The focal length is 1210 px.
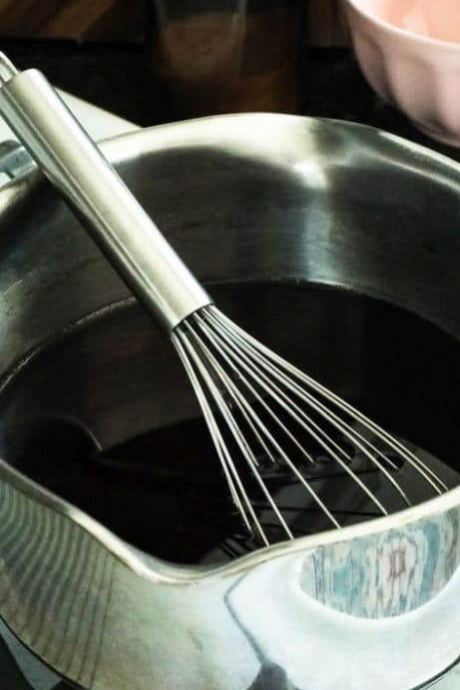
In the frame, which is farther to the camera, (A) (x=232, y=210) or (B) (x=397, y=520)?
(A) (x=232, y=210)

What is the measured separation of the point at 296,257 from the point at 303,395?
75mm

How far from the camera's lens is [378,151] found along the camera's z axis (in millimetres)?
398

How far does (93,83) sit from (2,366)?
28cm

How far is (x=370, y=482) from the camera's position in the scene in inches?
14.8

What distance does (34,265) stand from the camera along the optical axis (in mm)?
409

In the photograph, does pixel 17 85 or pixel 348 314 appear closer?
pixel 17 85

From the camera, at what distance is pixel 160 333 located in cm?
42

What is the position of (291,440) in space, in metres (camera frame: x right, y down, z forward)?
(0.02, 0.03, 0.39)

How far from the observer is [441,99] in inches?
20.8

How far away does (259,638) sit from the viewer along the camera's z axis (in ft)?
0.89

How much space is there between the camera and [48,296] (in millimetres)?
421

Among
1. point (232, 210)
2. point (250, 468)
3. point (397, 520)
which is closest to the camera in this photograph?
point (397, 520)

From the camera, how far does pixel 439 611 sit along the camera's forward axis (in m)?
0.29

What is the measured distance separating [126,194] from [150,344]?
95 mm

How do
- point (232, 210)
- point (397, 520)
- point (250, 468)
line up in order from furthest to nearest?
point (232, 210)
point (250, 468)
point (397, 520)

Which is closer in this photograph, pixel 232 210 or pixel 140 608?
pixel 140 608

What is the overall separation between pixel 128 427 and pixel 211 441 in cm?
3

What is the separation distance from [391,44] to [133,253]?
23cm

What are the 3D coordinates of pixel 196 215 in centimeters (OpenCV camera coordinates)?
(-1, -5, 43)

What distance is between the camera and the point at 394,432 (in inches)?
15.6

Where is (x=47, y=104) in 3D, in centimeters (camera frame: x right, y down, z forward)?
(-5, -7, 36)

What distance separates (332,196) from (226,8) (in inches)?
5.9
